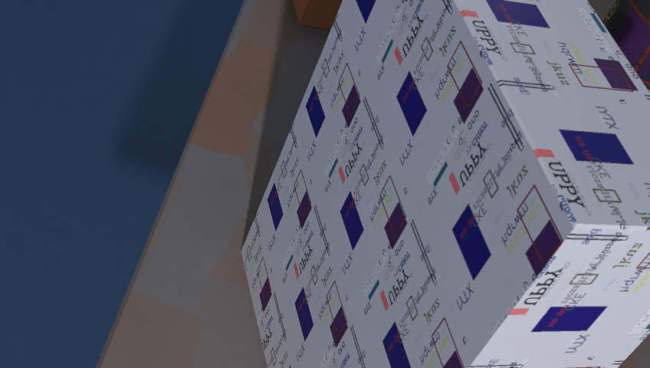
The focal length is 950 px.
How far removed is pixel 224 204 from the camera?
0.500m

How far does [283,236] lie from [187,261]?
2.59 inches

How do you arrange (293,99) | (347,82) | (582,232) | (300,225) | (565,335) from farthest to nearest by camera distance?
(293,99) → (300,225) → (347,82) → (565,335) → (582,232)

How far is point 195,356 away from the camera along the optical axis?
42.8 cm

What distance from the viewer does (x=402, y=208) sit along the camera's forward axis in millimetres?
320

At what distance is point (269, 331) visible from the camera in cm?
43.5

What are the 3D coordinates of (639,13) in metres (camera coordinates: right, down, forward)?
(0.194, -0.105, 0.585)

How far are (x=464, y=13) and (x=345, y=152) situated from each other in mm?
93

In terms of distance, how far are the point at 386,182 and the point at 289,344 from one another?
0.112m

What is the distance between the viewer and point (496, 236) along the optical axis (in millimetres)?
267

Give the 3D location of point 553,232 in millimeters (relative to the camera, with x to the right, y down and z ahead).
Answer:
(59, 12, 244)

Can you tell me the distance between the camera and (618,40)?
0.601 metres

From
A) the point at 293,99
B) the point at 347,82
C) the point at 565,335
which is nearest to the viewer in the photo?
the point at 565,335

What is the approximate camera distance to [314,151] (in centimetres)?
39.5

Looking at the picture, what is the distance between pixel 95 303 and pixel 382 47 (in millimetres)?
967

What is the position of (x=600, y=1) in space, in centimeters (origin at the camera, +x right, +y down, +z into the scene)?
(23.3, -15.4, 80.3)

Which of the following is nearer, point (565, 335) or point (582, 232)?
point (582, 232)

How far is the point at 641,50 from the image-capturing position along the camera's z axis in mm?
589

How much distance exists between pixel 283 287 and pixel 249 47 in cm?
22.5

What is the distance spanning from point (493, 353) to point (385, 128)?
95mm

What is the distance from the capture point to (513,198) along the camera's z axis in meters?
0.260

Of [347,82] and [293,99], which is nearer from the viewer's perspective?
[347,82]

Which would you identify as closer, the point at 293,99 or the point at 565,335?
the point at 565,335
